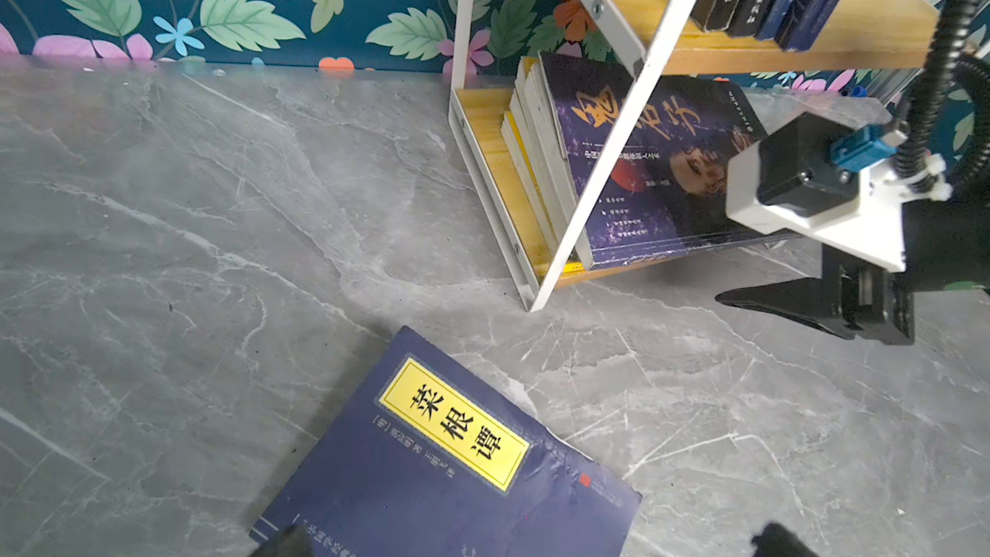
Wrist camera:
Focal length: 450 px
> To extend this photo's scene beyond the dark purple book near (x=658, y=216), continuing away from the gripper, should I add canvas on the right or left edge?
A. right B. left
A
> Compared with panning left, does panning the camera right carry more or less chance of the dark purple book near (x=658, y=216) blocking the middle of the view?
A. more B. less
A
